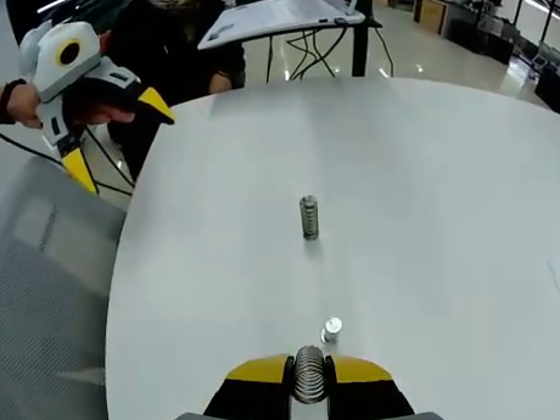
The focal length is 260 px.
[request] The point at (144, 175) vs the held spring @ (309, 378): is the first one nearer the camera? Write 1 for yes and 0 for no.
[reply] 0
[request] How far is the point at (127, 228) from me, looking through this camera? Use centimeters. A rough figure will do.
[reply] 31 cm.
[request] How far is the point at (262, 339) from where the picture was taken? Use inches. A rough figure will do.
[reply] 8 in.
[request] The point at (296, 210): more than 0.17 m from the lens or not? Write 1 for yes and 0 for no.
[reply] 1
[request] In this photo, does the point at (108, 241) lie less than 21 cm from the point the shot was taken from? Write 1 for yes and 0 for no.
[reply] 0
